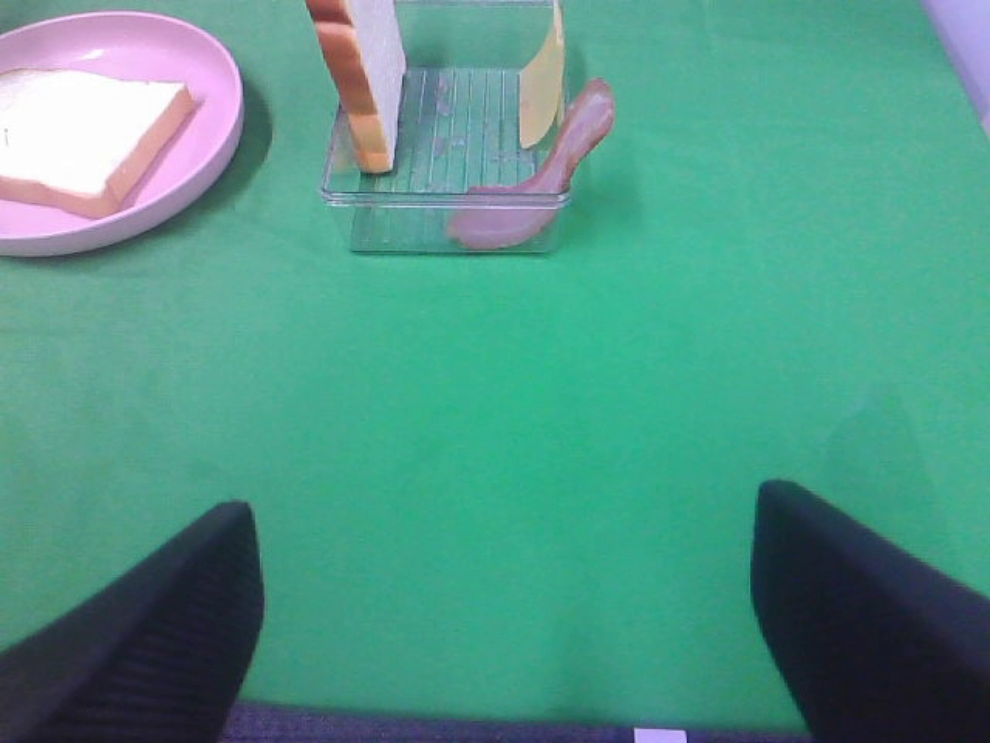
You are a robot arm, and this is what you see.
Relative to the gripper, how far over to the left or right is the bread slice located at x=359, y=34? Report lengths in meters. left by 0.063
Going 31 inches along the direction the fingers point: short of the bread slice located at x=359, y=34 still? No
